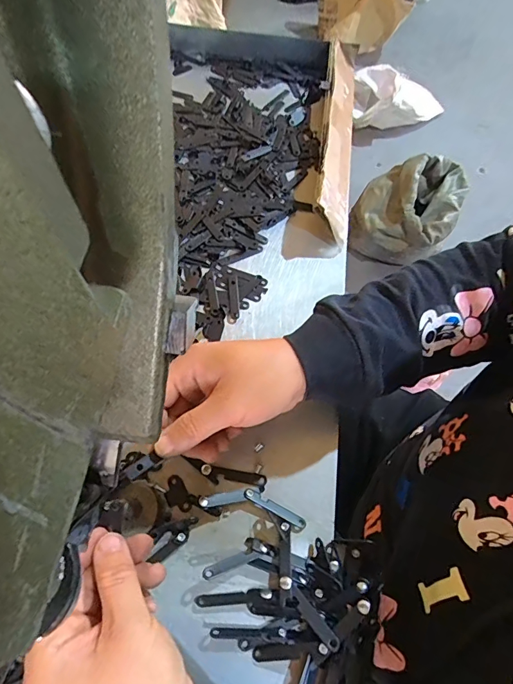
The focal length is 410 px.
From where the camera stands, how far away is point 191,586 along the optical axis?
29.9cm

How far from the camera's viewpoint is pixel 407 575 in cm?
31.1

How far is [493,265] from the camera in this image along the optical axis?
1.034 ft

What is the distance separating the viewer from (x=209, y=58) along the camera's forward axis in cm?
57.7

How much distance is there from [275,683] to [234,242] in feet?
1.22

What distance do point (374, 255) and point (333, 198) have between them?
105.3 cm

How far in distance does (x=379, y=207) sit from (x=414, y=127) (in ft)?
2.40

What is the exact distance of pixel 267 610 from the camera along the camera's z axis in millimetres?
289

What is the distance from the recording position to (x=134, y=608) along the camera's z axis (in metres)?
0.22

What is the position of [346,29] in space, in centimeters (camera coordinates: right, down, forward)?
(38.6, -134.4, 178.2)

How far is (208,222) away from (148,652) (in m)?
0.37

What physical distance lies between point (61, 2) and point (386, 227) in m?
1.25

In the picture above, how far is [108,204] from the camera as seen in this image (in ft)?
0.47

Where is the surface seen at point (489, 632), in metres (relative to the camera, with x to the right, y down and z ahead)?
(0.135, 0.168, 0.239)

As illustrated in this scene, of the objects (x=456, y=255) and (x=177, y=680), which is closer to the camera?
(x=177, y=680)

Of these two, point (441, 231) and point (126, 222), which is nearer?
point (126, 222)

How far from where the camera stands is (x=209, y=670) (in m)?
0.28

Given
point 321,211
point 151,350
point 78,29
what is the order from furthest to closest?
point 321,211, point 151,350, point 78,29

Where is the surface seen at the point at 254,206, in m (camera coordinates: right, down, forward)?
(-0.002, -0.149, 0.453)

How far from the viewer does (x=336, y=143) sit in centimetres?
46.4

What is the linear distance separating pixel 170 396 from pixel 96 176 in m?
0.17

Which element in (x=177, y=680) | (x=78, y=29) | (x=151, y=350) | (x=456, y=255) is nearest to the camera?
(x=78, y=29)

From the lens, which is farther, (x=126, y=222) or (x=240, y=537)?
(x=240, y=537)
